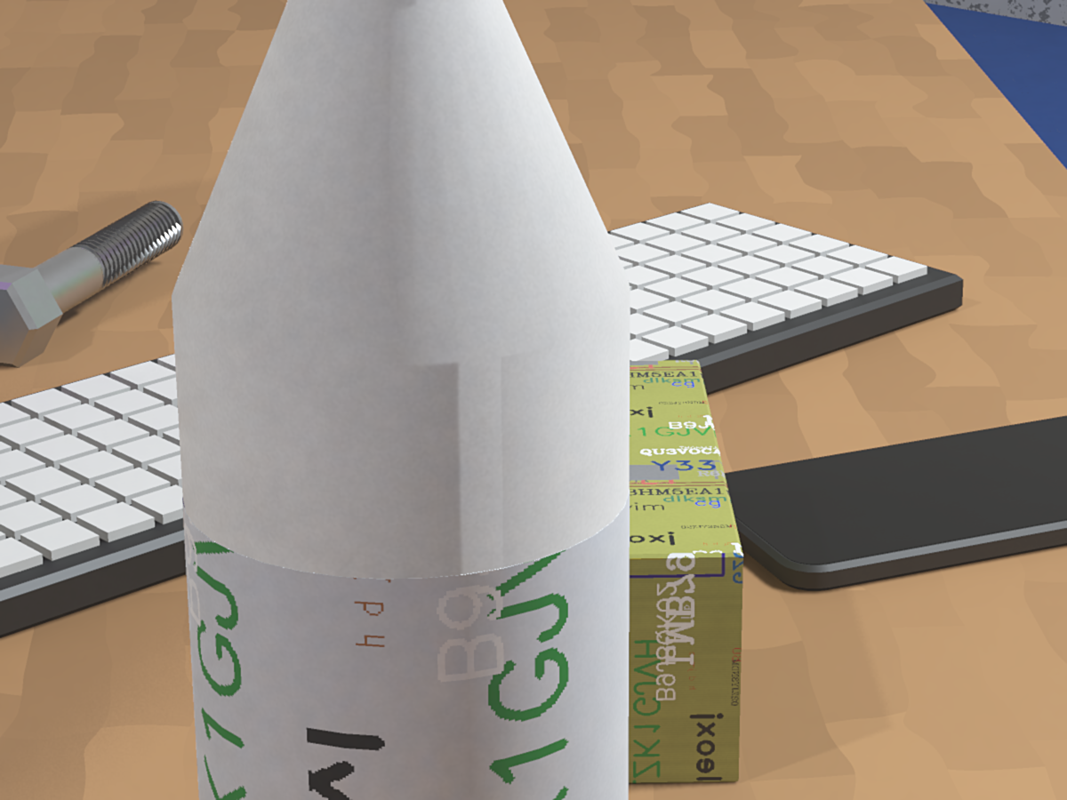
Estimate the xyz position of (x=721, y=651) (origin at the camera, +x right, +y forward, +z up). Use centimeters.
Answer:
(4.6, 67.6, -6.1)

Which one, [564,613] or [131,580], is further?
[131,580]

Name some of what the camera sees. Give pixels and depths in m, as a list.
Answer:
- bolt (77,277): 1.006 m

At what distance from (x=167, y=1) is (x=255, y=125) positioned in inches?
43.47

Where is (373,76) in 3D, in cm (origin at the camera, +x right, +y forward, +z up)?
(-2.5, 43.1, 5.0)

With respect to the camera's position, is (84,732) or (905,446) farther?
(905,446)

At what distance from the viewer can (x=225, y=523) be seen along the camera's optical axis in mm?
452

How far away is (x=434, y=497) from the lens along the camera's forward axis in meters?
0.437

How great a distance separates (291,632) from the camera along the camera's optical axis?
450 mm

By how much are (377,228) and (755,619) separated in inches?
14.54

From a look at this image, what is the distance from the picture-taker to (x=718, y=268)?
101.9 centimetres

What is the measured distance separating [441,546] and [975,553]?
0.397 m

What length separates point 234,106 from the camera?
1310mm

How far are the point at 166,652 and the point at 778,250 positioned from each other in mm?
360

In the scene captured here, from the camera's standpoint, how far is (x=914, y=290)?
3.299 feet

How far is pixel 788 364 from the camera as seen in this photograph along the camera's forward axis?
966 mm

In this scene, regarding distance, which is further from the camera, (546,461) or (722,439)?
(722,439)

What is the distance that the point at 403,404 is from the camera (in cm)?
43.1
